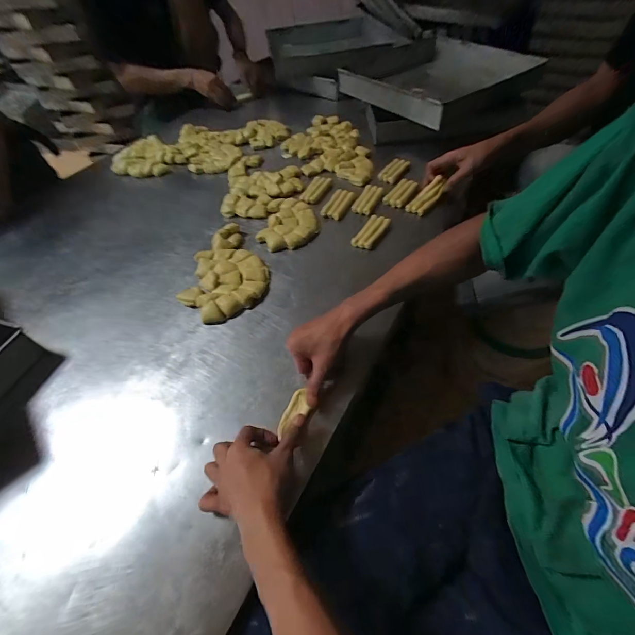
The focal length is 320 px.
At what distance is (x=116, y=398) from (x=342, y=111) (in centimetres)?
113.8

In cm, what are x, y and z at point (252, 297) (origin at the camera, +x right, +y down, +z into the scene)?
(-11.3, -3.4, 55.8)

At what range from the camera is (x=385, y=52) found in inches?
41.45

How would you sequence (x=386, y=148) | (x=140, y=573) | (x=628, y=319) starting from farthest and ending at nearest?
1. (x=386, y=148)
2. (x=140, y=573)
3. (x=628, y=319)

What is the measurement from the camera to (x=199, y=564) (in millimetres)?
342

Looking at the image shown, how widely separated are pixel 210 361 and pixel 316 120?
2.794ft

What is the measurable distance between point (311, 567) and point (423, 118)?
88.9 centimetres

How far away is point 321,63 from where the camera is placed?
102.8 centimetres

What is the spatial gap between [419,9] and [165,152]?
1.479 meters

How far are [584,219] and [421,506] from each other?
0.327m

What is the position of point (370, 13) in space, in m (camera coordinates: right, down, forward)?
(0.225, -1.293, 1.373)

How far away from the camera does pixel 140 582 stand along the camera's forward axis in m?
0.336

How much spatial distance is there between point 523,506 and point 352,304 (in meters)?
0.286

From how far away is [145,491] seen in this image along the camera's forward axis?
0.391 m

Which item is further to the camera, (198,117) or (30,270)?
(198,117)

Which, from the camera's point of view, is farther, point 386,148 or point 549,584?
point 386,148

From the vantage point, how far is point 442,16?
1562 millimetres

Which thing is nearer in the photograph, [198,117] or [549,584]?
[549,584]

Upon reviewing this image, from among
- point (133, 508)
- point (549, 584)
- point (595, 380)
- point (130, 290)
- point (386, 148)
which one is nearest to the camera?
point (595, 380)

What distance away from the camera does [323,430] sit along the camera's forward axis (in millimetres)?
424

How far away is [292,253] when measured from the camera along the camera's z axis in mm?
637

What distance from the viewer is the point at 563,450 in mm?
335

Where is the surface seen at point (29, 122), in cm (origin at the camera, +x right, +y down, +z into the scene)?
(-173.0, -117.0, 193.9)
